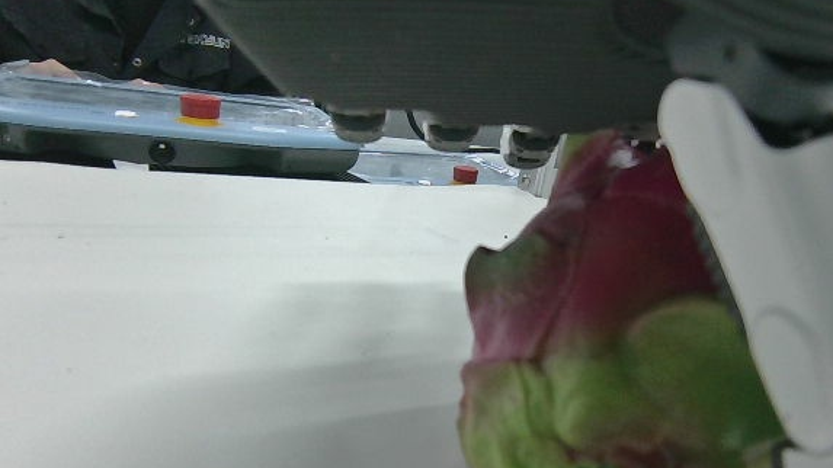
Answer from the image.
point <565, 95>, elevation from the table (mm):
110
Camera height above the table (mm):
117
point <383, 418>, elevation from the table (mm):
0
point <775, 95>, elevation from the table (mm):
116
